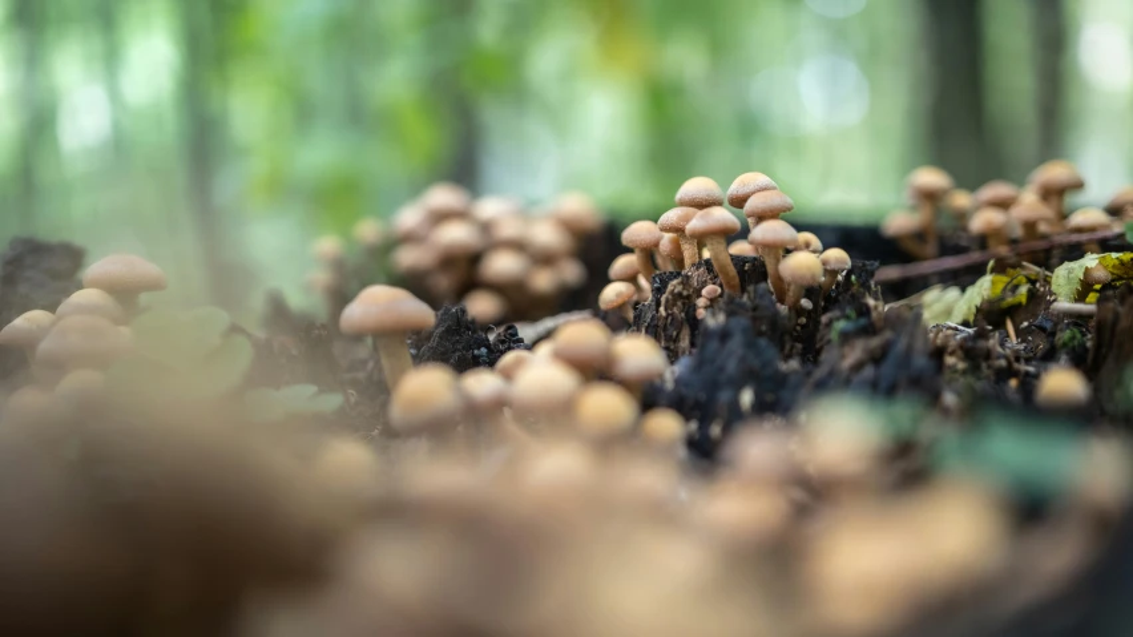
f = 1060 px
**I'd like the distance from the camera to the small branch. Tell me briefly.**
34.7 centimeters from the camera.

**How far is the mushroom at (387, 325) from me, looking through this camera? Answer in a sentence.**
I'd estimate 21.4 centimeters.

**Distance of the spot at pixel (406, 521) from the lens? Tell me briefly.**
17.3 centimeters.

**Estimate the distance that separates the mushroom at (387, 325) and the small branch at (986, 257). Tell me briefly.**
21.9 centimeters or so.

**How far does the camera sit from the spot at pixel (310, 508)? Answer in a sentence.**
It's 17.2 centimeters away.

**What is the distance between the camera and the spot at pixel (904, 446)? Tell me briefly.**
About 18.5 centimeters from the camera.

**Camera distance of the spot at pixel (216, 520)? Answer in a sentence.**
I'd estimate 16.9 centimeters.

